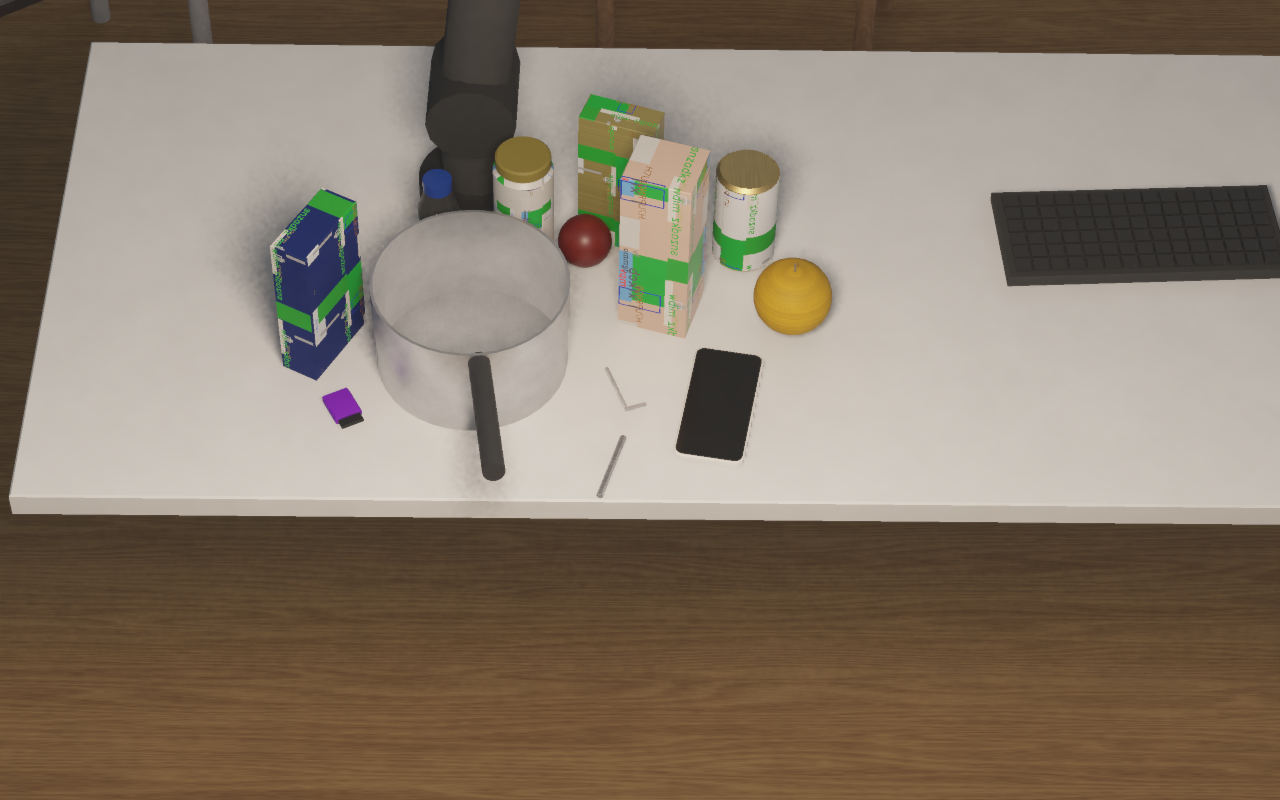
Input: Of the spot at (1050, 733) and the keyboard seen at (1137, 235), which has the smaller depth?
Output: Pretty sure it's the keyboard seen at (1137, 235).
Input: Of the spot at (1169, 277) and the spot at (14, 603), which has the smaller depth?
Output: Pretty sure it's the spot at (1169, 277).
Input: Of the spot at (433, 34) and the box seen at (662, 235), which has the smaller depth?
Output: Pretty sure it's the box seen at (662, 235).
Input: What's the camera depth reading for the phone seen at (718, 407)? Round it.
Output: About 9 ft from the camera.
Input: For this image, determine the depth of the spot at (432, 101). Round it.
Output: Its depth is about 10 ft.
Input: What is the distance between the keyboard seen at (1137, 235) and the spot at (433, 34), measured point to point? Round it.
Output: Roughly 6 ft.
